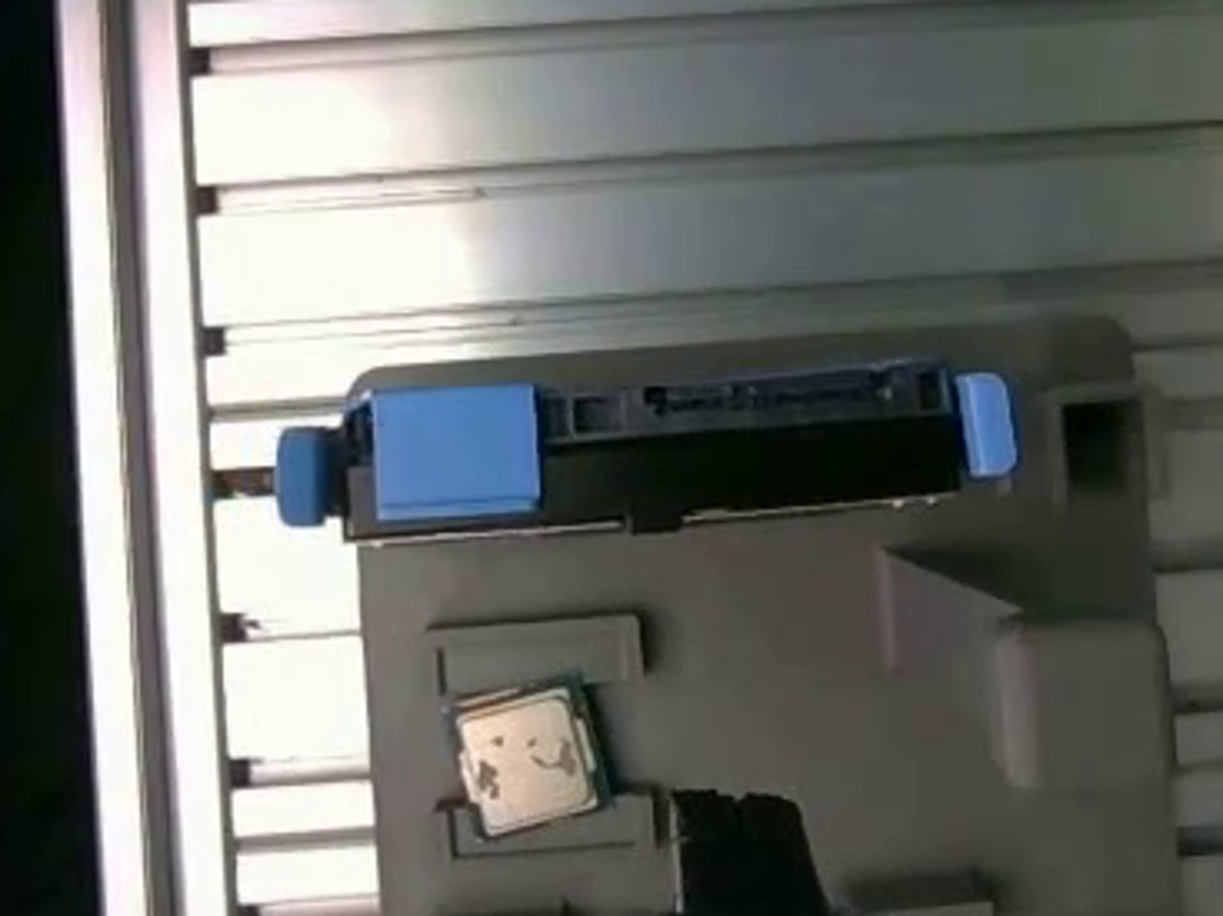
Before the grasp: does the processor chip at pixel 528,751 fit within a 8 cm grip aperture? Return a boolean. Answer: True
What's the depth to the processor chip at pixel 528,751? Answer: Approx. 0.342 m.
